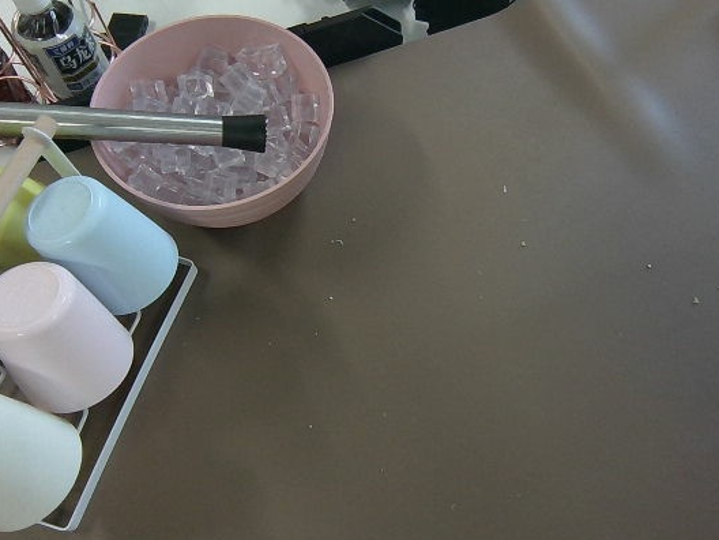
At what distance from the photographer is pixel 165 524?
0.50 meters

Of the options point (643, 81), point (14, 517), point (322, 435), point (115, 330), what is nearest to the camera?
point (14, 517)

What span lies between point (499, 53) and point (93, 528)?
591mm

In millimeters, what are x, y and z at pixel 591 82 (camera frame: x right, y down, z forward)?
(247, -199, 661)

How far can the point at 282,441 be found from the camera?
519 millimetres

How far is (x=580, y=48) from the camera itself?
0.68 meters

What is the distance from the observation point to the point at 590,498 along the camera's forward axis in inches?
19.36

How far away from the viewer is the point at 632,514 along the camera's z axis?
48.5 centimetres

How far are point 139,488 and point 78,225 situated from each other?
8.67 inches

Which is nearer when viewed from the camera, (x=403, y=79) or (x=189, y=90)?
(x=189, y=90)

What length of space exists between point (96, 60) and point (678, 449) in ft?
2.10

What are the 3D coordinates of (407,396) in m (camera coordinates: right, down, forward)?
(0.041, 0.106, 0.531)

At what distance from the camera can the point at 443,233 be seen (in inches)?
23.41

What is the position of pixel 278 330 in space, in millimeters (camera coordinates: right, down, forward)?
(-71, 53, 560)

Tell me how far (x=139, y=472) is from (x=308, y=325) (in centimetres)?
17.8

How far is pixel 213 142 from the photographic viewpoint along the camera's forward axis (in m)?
0.53

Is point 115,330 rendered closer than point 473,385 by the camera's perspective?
Yes

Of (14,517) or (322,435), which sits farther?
(322,435)

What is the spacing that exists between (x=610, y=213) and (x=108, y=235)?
0.44m

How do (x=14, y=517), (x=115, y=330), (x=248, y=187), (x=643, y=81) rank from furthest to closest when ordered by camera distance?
(x=643, y=81) > (x=248, y=187) > (x=115, y=330) > (x=14, y=517)

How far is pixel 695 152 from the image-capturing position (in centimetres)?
62.1

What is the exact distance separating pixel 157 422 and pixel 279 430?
0.10 meters

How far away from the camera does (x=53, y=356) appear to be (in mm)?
407
